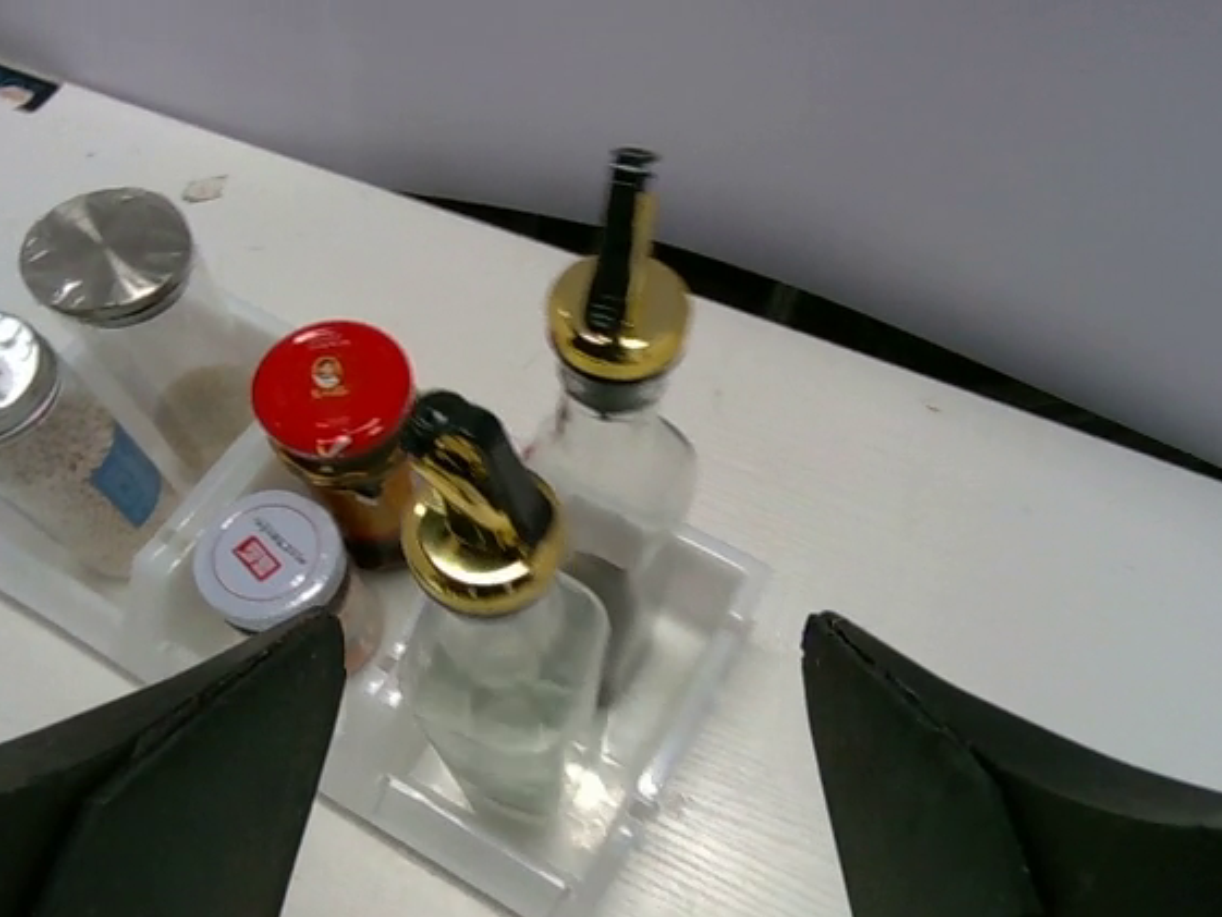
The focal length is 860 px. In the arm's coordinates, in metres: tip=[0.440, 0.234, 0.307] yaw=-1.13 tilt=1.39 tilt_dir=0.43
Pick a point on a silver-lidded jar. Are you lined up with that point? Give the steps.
Silver-lidded jar: at (1, 404)
Where the gripper would land if lowered straight down: (578, 862)
Error right in the image ≈ -0.224 m
Error up in the image ≈ 0.142 m
Image right, in the arm's axes = (cos(yaw), sin(yaw)) = (cos(-1.13), sin(-1.13)) = (0.427, -0.904)
Image up, in the arm's axes = (-sin(yaw), cos(yaw)) = (0.904, 0.427)
Move = error right × image right + error up × image up = -0.224 × (0.427, -0.904) + 0.142 × (0.904, 0.427) = (0.033, 0.263) m
Target = tip + move = (0.440, 0.234) + (0.033, 0.263) = (0.473, 0.497) m
Distance to move = √(0.033² + 0.263²) = 0.265 m
Lined up (within 0.02 m)? 0.265 ≥ 0.02, so no
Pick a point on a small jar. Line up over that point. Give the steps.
Small jar: at (271, 560)
Where the gripper would land if lowered straight down: (578, 862)
Error right in the image ≈ -0.130 m
Error up in the image ≈ 0.104 m
Image right, in the arm's axes = (cos(yaw), sin(yaw)) = (cos(-1.13), sin(-1.13)) = (0.427, -0.904)
Image up, in the arm's axes = (-sin(yaw), cos(yaw)) = (0.904, 0.427)
Move = error right × image right + error up × image up = -0.130 × (0.427, -0.904) + 0.104 × (0.904, 0.427) = (0.039, 0.162) m
Target = tip + move = (0.440, 0.234) + (0.039, 0.162) = (0.479, 0.396) m
Distance to move = √(0.039² + 0.162²) = 0.167 m
Lined up already (within 0.02 m)? 0.167 ≥ 0.02, so no
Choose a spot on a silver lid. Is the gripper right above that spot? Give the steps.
Silver lid: at (107, 260)
Where the gripper would land if lowered straight down: (578, 862)
Error right in the image ≈ -0.199 m
Error up in the image ≈ 0.211 m
Image right, in the arm's axes = (cos(yaw), sin(yaw)) = (cos(-1.13), sin(-1.13)) = (0.427, -0.904)
Image up, in the arm's axes = (-sin(yaw), cos(yaw)) = (0.904, 0.427)
Move = error right × image right + error up × image up = -0.199 × (0.427, -0.904) + 0.211 × (0.904, 0.427) = (0.106, 0.270) m
Target = tip + move = (0.440, 0.234) + (0.106, 0.270) = (0.546, 0.504) m
Distance to move = √(0.106² + 0.270²) = 0.290 m
Lined up (within 0.02 m)? 0.290 ≥ 0.02, so no
